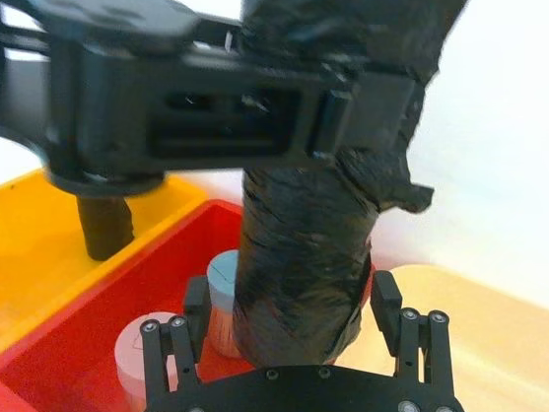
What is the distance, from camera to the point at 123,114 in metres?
0.067

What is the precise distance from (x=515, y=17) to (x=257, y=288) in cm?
23.1

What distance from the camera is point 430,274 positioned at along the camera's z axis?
341 mm

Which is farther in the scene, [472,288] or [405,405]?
[472,288]

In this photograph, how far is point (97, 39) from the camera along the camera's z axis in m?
0.061

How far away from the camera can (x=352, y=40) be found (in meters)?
0.099

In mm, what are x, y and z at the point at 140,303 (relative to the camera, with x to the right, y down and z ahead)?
(-115, 83, 332)

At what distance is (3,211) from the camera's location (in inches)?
14.84

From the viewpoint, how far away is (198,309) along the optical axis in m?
0.139

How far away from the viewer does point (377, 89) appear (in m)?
0.106

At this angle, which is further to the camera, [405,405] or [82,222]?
[82,222]

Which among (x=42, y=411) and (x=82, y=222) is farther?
(x=82, y=222)

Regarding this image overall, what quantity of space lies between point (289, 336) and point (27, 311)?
0.303 m

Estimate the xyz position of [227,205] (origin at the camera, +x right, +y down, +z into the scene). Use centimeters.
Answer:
(-4.9, -0.1, 40.1)

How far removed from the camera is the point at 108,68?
0.062 m

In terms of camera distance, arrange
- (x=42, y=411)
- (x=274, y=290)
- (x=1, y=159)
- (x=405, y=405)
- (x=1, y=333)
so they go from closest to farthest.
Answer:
(x=405, y=405)
(x=274, y=290)
(x=42, y=411)
(x=1, y=333)
(x=1, y=159)

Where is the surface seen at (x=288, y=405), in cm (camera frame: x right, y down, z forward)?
(0.3, 4.7, 9.1)

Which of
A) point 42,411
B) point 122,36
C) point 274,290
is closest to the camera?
point 122,36

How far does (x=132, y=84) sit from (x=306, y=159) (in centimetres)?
4.8

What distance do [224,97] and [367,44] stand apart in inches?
1.73

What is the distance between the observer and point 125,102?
0.066 meters

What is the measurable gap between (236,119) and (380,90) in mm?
46

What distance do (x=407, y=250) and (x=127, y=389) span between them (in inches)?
10.18
